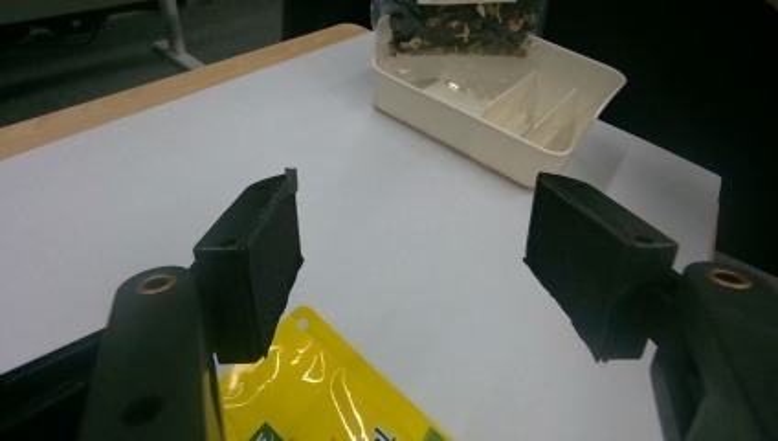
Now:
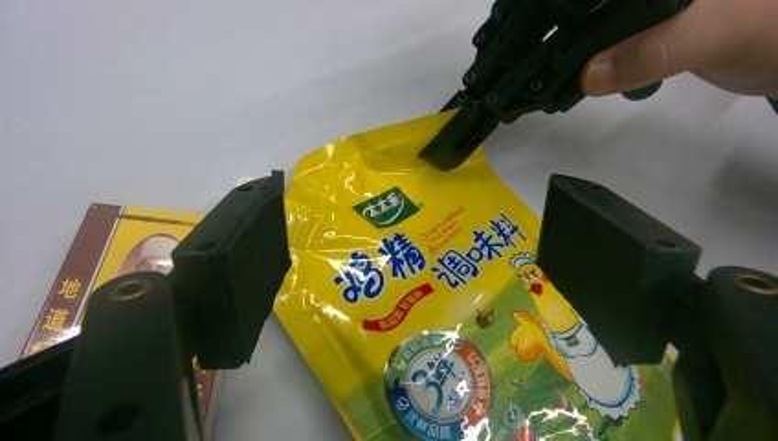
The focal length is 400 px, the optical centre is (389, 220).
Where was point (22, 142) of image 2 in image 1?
out of view
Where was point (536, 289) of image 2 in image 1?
out of view
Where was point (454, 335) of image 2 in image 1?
out of view
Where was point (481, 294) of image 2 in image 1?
out of view
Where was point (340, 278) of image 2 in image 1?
out of view
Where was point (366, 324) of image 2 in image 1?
out of view
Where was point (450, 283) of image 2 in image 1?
out of view
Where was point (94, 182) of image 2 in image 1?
out of view
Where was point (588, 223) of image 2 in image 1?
on the gripper
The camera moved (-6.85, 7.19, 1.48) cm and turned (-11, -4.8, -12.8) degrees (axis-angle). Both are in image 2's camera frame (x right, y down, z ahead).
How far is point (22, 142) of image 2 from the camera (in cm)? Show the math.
Match in image 1: out of view, so can't triangulate
Depth ≈ 18.0 cm
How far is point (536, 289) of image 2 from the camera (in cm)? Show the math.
Match in image 1: out of view, so can't triangulate
Depth ≈ 18.4 cm
